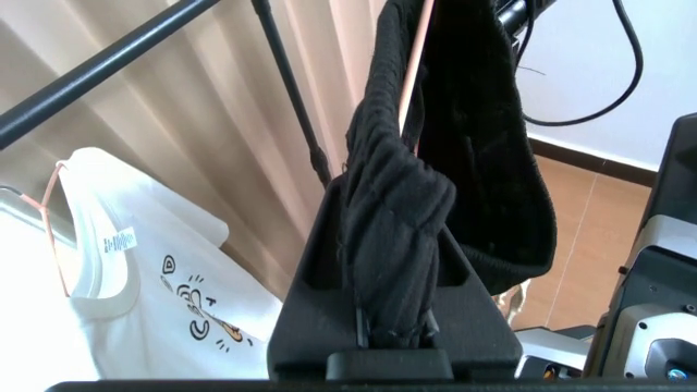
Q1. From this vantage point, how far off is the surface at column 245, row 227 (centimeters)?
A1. 99.2 centimeters

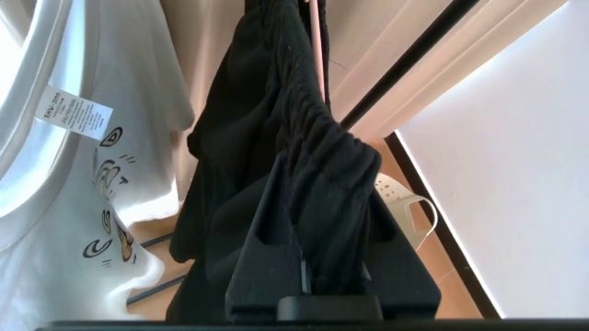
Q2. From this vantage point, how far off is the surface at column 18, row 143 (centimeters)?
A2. 17.8 centimeters

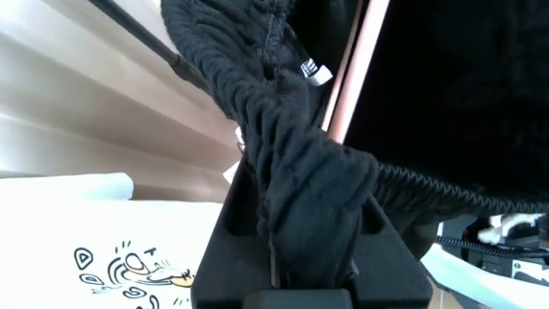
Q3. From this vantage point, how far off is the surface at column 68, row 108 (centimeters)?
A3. 56.8 centimeters

